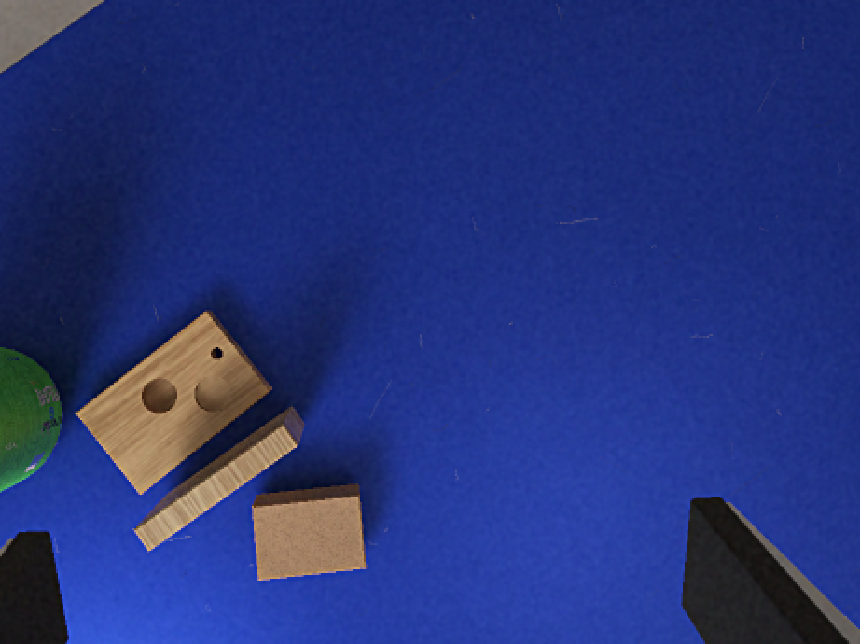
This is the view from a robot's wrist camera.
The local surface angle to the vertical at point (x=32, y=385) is 0 degrees.
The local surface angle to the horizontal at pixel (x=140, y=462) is 0 degrees.
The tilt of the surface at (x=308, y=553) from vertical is 90 degrees.
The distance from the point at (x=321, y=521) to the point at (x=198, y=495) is 3 inches.
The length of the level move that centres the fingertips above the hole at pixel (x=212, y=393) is 3 inches.
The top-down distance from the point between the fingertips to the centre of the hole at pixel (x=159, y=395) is 4 inches.
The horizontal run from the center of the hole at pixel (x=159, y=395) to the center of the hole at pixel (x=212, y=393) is 1 inch.
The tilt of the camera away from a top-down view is 7 degrees.
